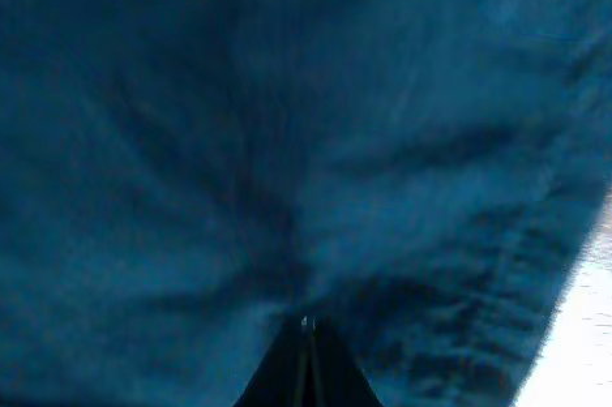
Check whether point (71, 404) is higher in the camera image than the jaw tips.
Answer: No.
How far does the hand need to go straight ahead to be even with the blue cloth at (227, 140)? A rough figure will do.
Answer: 3cm forward.
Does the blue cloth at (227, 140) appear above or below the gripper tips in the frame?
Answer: The blue cloth at (227, 140) appears above the gripper tips in the frame.
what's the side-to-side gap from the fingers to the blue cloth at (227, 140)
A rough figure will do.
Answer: It's 2cm to the left.
